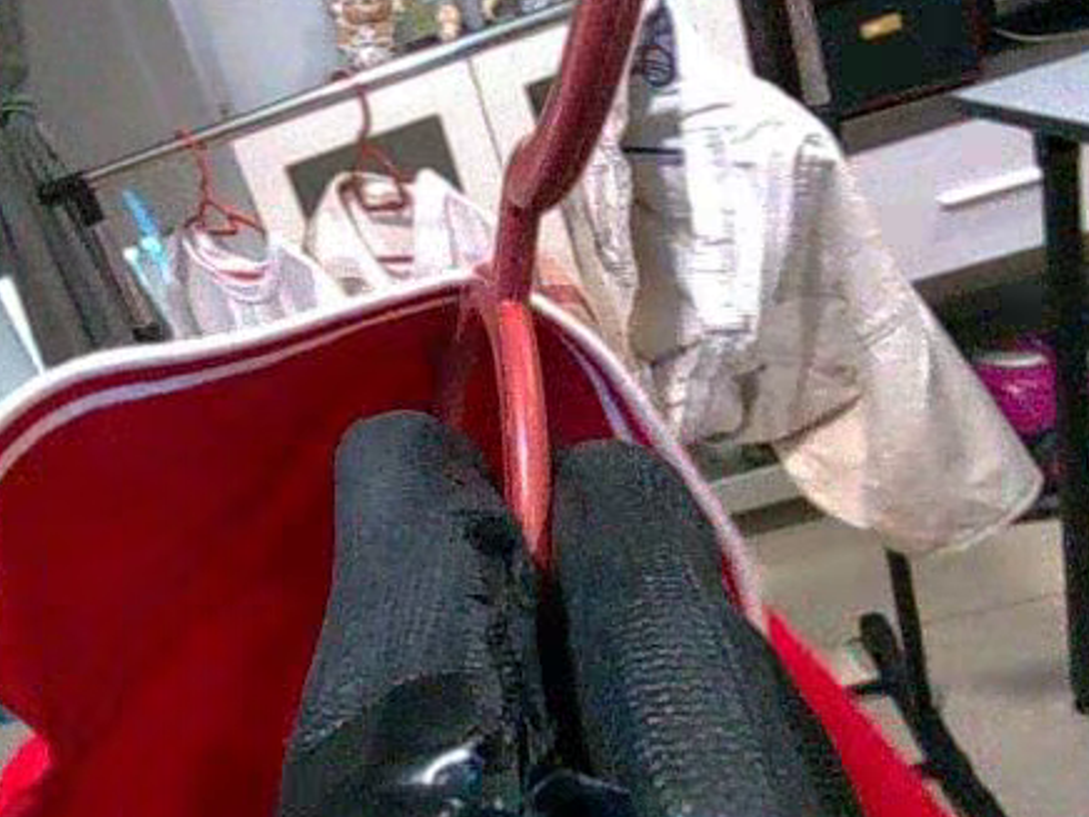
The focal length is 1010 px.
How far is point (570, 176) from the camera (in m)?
0.08
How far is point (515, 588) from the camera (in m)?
0.07
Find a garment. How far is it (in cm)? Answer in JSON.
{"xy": [783, 331], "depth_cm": 88.0}
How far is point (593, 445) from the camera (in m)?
0.09
